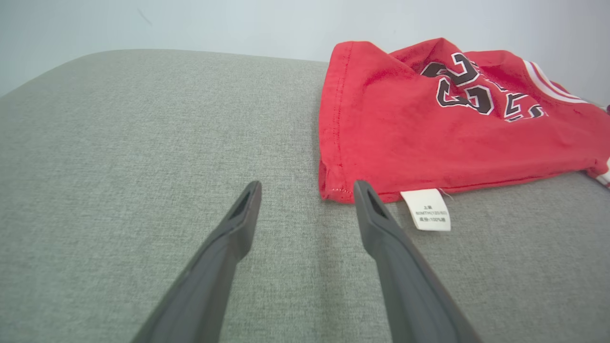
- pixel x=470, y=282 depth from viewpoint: 5.1 in
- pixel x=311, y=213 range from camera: 5.8 in
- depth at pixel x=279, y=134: 7.6 in
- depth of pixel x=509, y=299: 5.0 in
